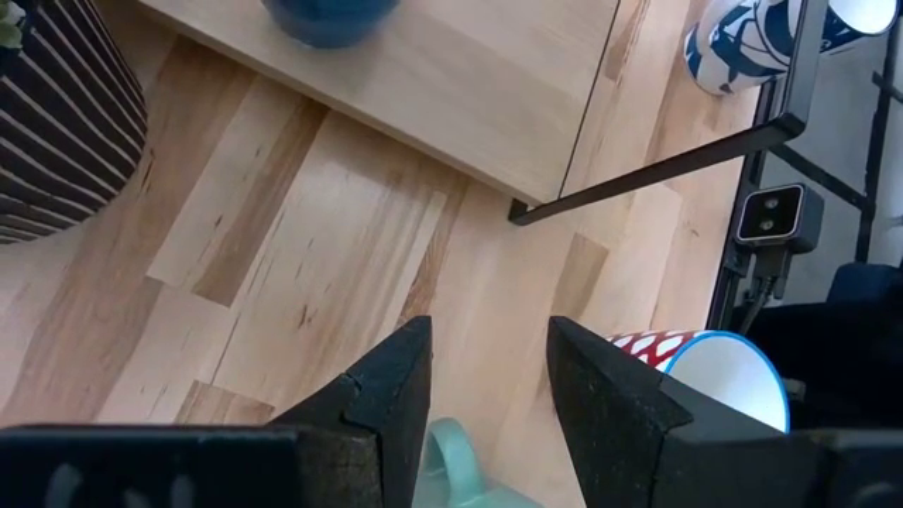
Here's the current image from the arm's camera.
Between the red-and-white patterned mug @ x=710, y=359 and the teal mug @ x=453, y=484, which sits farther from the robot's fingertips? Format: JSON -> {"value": "red-and-white patterned mug"}
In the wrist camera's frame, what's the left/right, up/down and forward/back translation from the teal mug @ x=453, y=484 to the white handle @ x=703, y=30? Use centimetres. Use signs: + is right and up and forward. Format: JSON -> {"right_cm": 19.6, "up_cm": 27.4, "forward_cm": 16.4}
